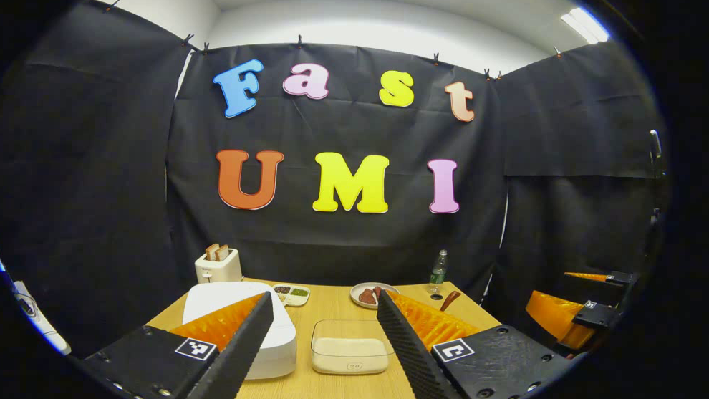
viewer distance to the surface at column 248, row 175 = 91 cm
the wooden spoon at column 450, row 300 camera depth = 51 cm
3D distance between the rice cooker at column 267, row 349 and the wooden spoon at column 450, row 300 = 45 cm
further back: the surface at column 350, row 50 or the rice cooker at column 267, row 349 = The surface at column 350, row 50
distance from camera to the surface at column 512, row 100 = 88 cm
